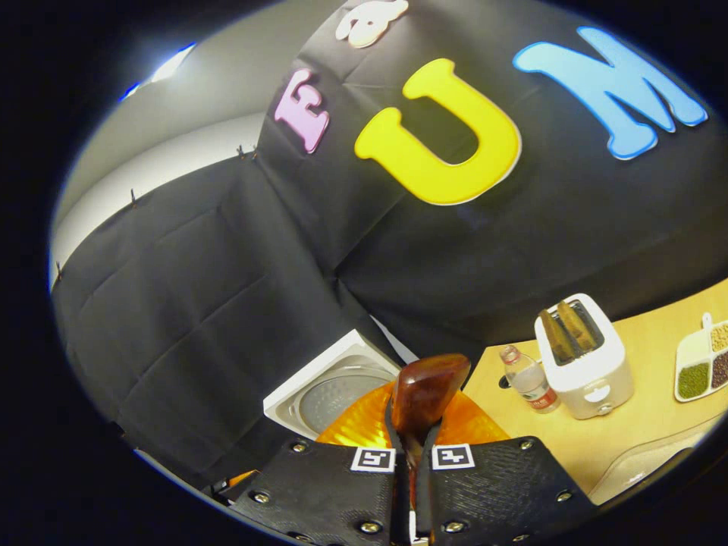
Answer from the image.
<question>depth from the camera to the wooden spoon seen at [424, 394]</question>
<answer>It's about 7.7 centimeters away.</answer>
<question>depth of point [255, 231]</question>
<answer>It's about 98.6 centimeters away.</answer>
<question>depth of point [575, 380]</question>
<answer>It's about 20.3 centimeters away.</answer>
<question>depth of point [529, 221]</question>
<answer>It's about 38.5 centimeters away.</answer>
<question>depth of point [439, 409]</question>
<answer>It's about 8.0 centimeters away.</answer>
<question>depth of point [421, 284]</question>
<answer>It's about 67.3 centimeters away.</answer>
